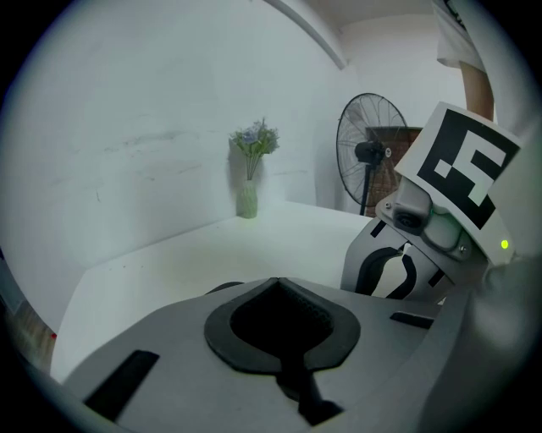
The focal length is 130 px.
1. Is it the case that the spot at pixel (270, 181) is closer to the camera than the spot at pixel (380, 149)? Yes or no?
yes
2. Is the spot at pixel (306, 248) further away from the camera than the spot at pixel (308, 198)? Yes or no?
no
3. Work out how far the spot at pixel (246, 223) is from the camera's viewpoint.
approximately 15.3 inches
